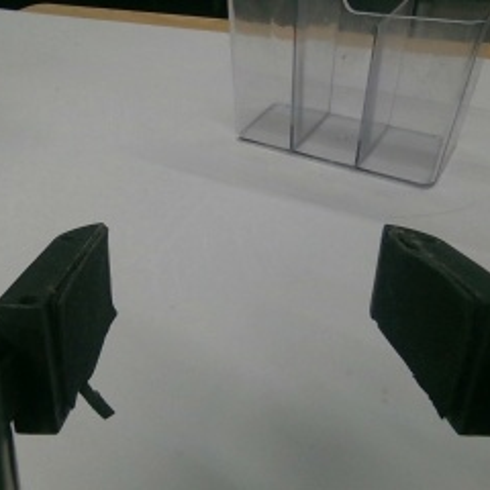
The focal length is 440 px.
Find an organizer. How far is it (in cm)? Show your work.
Location: (356, 68)
Edge pixels: (235, 92), (470, 92)
Size in the image = 470 − 235 = 235 px
Real size ≈ 12.6 cm
Distance from the camera = focal length × real size ÷ size in the image = 440 × 12.6 ÷ 235 = 23.6 cm
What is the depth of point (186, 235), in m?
0.232
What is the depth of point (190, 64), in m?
0.401
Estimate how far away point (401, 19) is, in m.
0.194
